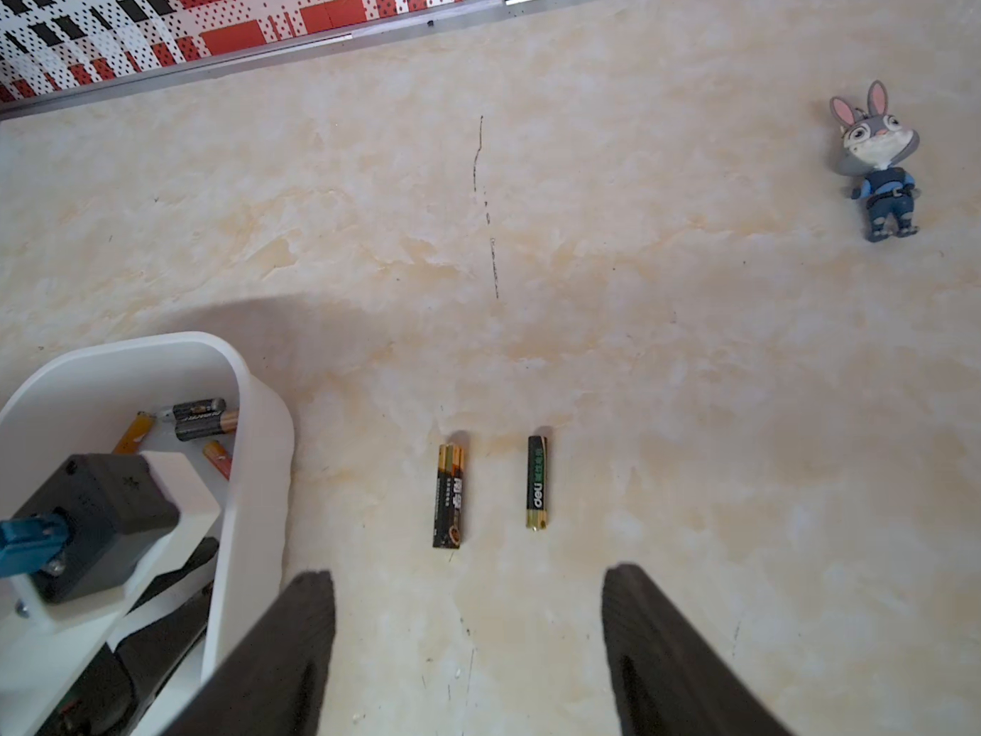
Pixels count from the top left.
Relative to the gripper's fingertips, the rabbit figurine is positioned 223 mm to the right, 59 mm up and 211 mm forward.
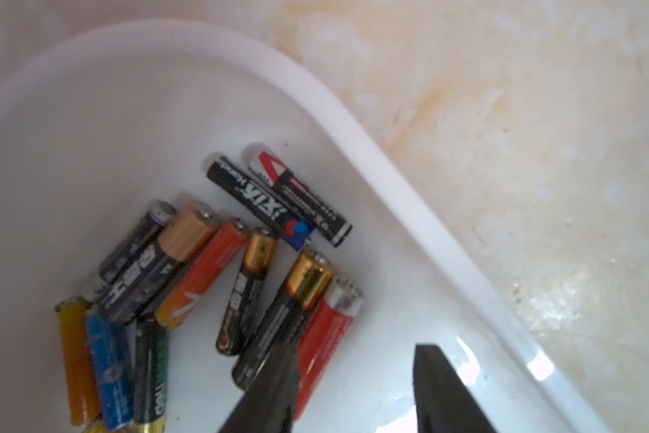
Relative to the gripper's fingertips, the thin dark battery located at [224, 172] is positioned 45 mm to the left, 35 mm up and 43 mm forward.
